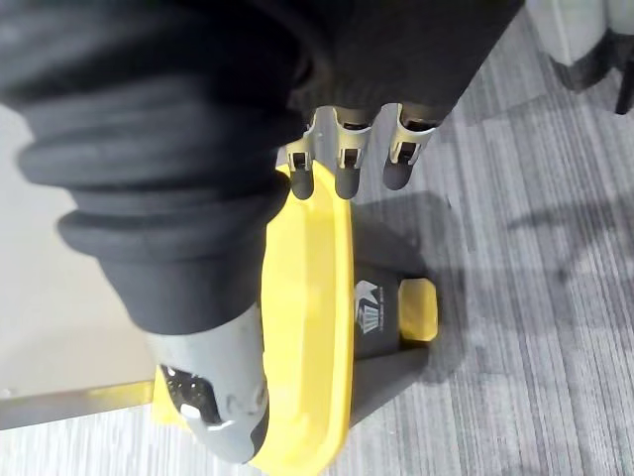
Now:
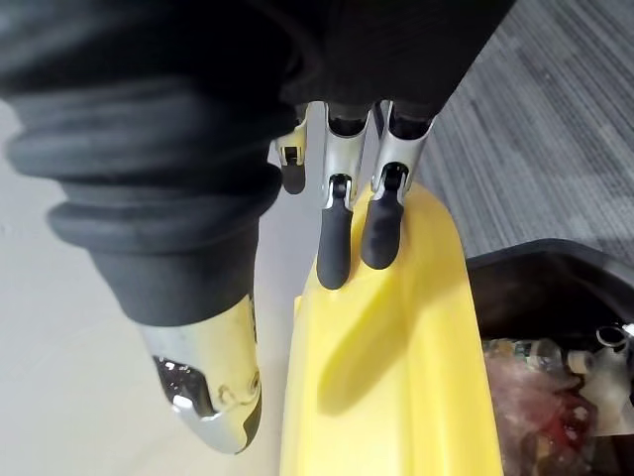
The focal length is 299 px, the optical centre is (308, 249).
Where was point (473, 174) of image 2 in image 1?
hidden
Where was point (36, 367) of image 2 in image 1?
out of view
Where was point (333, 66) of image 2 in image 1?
on the gripper
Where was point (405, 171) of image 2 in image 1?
on the gripper
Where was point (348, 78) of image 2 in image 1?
on the gripper
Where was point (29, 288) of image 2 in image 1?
out of view
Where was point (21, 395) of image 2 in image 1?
out of view
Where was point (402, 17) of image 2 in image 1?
on the gripper
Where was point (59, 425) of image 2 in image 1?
out of view
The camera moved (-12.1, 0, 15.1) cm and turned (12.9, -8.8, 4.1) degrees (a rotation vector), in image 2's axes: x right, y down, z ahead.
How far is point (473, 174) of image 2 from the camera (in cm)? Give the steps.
Same point in image 1: hidden, so can't triangulate
Estimated depth ~ 75.4 cm
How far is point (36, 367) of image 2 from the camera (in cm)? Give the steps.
Same point in image 1: out of view, so can't triangulate
Estimated depth ~ 24.3 cm
